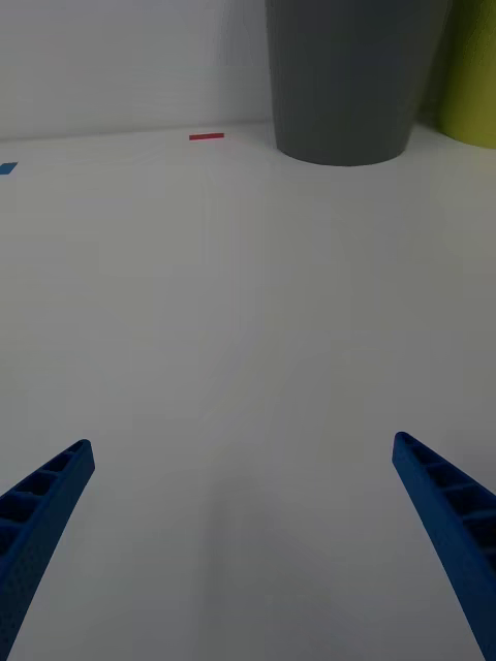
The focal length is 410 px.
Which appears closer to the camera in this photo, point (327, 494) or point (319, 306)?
point (327, 494)

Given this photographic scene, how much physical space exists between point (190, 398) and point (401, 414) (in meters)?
0.110

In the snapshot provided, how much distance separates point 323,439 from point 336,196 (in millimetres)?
266

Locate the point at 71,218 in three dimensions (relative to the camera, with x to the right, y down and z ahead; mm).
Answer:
(-162, -106, 374)

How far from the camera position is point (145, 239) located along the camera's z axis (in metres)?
0.342

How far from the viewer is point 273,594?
150 mm

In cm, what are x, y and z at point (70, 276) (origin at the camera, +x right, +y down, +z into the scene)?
(-13.3, -4.3, 30.6)

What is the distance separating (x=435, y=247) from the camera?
31.6 cm

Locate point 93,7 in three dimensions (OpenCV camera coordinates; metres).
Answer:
(-0.175, -0.373, 0.461)

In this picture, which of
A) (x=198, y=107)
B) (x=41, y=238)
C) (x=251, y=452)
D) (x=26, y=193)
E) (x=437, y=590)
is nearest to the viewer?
(x=437, y=590)

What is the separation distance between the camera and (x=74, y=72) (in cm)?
50.0

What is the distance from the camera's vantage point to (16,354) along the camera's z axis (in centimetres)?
24.7

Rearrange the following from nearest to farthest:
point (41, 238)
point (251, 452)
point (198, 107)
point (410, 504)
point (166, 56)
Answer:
point (410, 504)
point (251, 452)
point (41, 238)
point (166, 56)
point (198, 107)

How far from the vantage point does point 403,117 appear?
416 mm

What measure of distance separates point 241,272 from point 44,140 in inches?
16.36

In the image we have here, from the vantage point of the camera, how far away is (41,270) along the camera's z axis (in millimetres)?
314

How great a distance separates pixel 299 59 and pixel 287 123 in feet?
0.220

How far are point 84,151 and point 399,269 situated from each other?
419 mm

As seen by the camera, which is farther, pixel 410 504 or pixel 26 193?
pixel 26 193

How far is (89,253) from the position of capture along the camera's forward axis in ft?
1.079

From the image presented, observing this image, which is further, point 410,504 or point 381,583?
point 410,504

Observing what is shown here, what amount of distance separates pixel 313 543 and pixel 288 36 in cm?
42.7

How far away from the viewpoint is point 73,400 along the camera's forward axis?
220mm
